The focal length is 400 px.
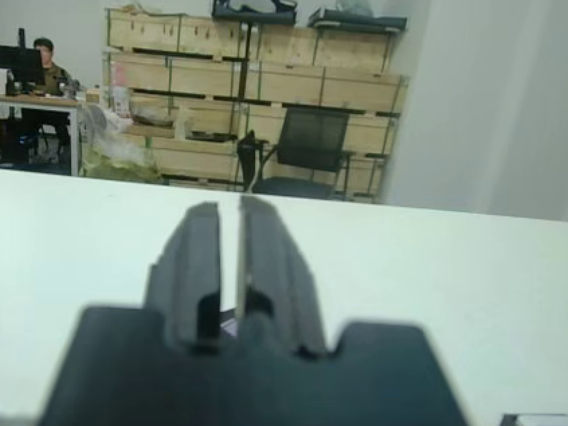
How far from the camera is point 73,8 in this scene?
3.773m

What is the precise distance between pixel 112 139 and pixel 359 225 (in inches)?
89.87

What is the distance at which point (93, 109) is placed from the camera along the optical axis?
8.539 ft

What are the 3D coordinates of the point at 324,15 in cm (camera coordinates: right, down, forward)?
(27.3, -139.0, 296.8)

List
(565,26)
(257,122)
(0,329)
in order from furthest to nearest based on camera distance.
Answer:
(257,122) > (565,26) > (0,329)

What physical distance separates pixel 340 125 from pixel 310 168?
1.075 ft

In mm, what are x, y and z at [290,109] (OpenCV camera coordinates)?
(37, -673, 2671)

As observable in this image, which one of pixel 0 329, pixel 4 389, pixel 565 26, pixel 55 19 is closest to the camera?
pixel 4 389

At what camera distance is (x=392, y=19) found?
2873 millimetres

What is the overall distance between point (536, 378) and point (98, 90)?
3.112m

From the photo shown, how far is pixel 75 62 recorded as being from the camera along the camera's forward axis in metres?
3.862

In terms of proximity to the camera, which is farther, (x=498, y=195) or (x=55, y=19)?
(x=55, y=19)

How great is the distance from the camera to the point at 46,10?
3.777 meters

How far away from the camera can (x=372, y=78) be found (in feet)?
9.572

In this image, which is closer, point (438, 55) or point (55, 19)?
point (438, 55)

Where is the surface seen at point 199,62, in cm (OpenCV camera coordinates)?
(-62.8, -111.2, 295.5)

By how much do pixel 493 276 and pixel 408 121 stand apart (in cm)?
237.8

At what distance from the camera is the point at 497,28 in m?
2.503

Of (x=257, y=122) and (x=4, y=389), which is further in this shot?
(x=257, y=122)

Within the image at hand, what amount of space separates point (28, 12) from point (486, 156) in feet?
14.043

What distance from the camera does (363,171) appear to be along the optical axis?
3.069 m

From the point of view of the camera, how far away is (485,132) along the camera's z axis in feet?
8.683

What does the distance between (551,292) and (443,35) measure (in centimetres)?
246.6
